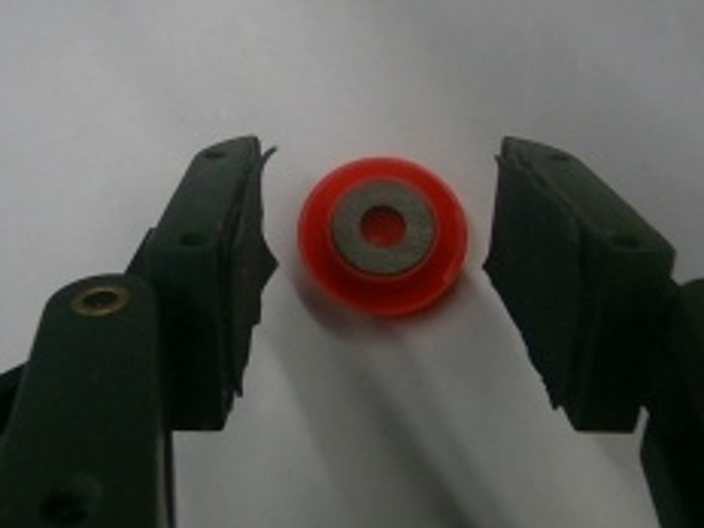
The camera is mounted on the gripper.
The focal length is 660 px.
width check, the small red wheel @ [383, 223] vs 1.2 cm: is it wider Yes
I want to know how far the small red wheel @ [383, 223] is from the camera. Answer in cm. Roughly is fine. About 12 cm
